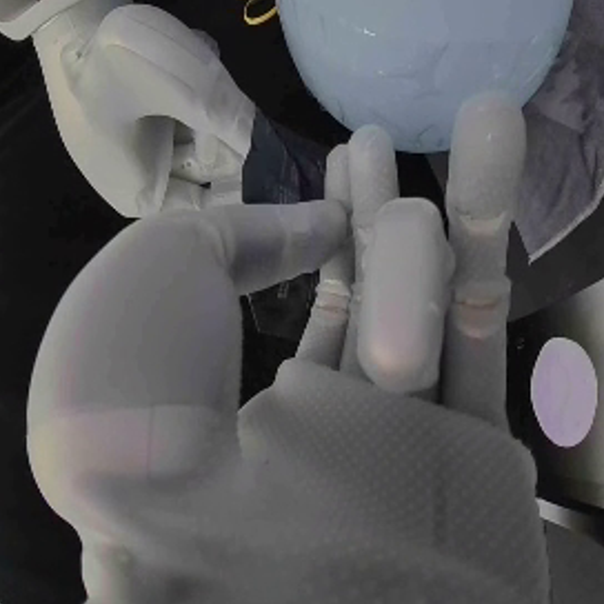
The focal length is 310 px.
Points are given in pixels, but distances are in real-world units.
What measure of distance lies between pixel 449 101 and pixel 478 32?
0.031 m

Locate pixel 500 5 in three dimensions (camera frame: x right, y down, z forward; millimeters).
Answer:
(83, -88, 80)

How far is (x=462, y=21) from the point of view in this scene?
87 millimetres

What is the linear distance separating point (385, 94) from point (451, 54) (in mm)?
35

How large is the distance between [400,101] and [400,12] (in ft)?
0.121

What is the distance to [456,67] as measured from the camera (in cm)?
10.2

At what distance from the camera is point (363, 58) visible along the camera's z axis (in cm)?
11.3

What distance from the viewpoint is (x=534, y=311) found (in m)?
0.265

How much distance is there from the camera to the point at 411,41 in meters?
0.098

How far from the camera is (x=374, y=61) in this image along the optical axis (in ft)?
0.366

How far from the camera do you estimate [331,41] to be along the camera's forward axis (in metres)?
0.114

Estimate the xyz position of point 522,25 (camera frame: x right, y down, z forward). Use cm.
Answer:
(9.7, -8.5, 8.4)

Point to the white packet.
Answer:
[591, 400]

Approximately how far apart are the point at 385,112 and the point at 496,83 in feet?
0.184

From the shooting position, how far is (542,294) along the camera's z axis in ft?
0.824
